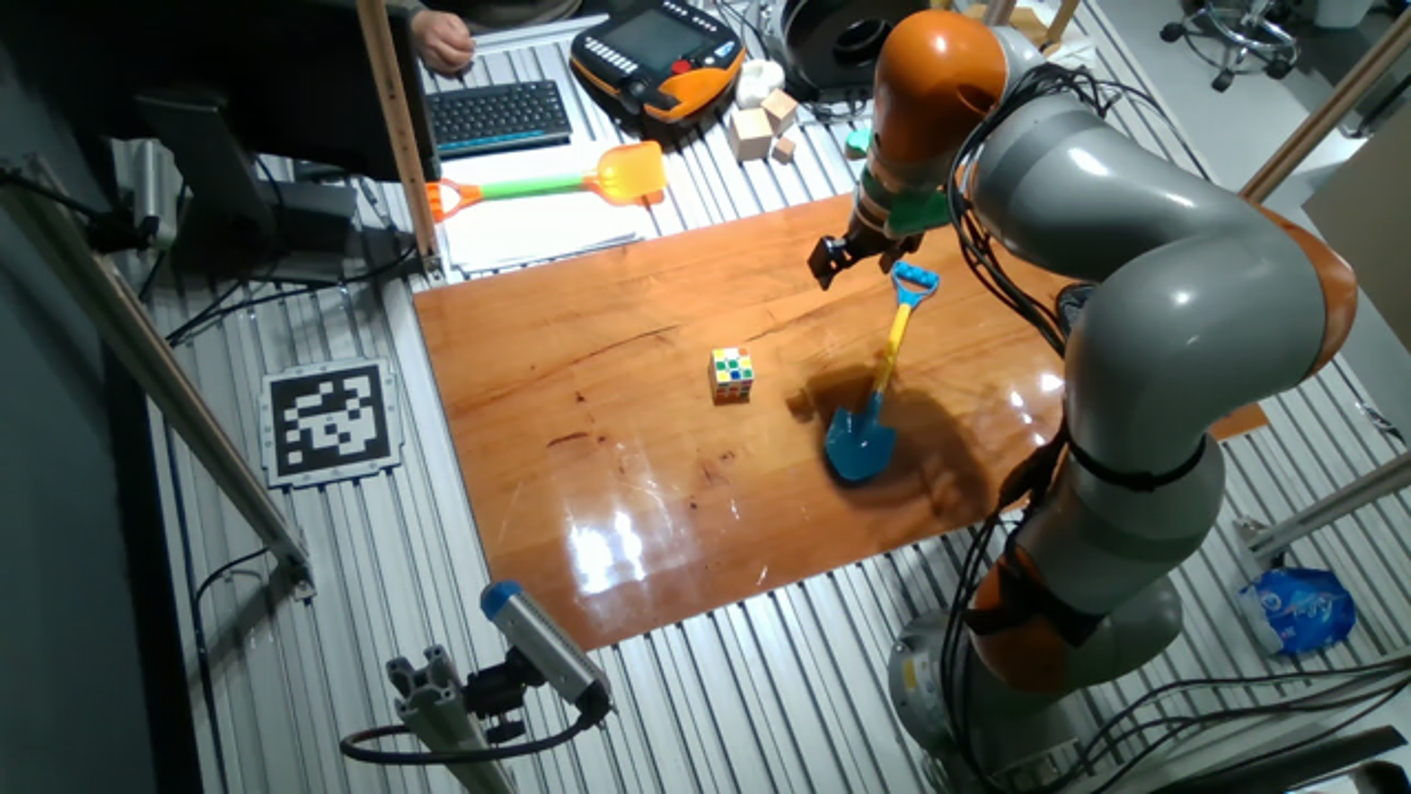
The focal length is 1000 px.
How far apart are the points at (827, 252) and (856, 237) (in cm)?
4.0
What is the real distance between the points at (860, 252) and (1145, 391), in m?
0.582
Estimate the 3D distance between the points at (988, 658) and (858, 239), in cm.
51.9
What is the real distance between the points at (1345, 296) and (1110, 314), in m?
0.169
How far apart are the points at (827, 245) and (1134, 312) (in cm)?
56.1
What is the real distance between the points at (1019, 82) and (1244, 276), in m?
0.377
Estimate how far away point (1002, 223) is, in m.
0.872
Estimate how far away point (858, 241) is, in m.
1.232
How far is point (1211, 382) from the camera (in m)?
0.703
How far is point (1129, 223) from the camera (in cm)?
81.0
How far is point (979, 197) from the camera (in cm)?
89.6
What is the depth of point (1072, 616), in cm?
90.6
